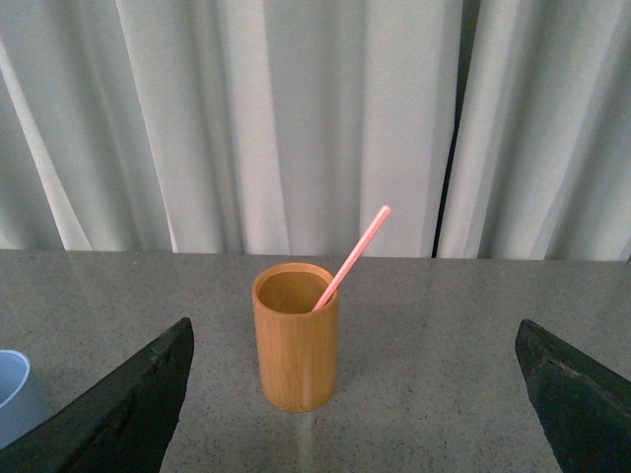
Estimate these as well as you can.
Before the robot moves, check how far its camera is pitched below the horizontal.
28°
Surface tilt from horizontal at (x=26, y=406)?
83°
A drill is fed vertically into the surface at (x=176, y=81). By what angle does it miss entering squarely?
87°
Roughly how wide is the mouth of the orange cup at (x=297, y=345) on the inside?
7.1 cm
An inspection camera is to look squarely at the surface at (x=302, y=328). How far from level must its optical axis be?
1°
